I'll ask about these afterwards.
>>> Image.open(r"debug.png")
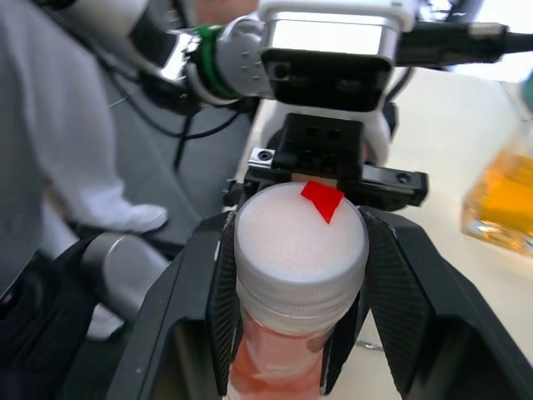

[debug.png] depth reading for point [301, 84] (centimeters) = 11.7
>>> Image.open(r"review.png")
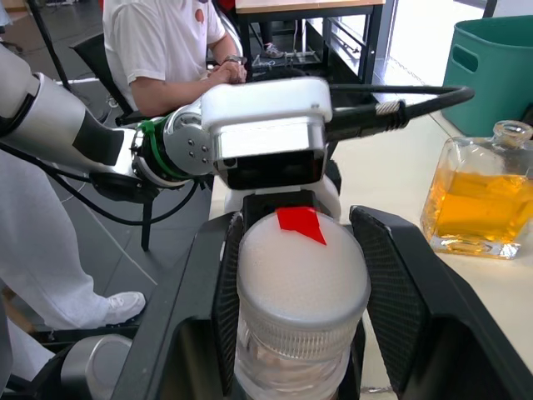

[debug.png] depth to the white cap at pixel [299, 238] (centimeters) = 8.6
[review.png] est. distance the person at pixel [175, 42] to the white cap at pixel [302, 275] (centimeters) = 99.1
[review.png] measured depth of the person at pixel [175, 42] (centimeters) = 92.3
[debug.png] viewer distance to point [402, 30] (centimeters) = 9.6
